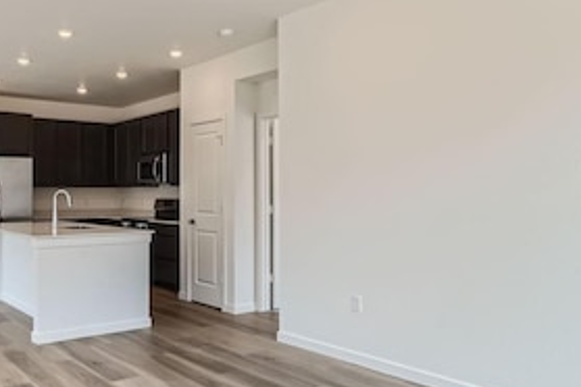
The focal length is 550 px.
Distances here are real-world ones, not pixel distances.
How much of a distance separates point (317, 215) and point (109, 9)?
7.42ft

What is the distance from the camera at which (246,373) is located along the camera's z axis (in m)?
3.75

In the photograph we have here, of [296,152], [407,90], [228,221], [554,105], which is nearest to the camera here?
[554,105]

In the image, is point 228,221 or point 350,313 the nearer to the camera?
point 350,313

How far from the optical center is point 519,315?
3.30 meters

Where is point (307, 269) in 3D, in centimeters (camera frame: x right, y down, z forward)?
(9, 59, 438)

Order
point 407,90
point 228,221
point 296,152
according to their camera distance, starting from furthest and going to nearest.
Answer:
point 228,221 → point 296,152 → point 407,90

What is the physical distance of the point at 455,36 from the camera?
353cm

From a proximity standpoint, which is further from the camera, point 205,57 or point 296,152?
point 205,57

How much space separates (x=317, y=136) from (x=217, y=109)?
5.88ft

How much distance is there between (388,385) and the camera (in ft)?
12.0

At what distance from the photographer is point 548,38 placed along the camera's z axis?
3.19 metres

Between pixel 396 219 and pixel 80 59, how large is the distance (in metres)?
3.70

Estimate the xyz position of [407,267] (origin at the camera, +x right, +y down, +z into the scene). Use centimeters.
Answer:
(71, 48, 376)

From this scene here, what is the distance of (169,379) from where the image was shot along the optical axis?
3525mm

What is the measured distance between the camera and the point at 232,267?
561cm

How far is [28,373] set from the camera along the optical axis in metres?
3.48

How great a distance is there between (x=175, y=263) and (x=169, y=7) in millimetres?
3607

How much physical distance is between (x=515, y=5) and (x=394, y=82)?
82cm

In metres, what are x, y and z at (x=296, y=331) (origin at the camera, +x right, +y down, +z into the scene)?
(0.01, 1.10, 4.47)

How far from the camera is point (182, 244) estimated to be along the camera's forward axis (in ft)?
20.7

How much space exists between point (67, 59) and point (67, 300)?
261cm

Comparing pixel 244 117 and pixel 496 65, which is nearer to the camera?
pixel 496 65
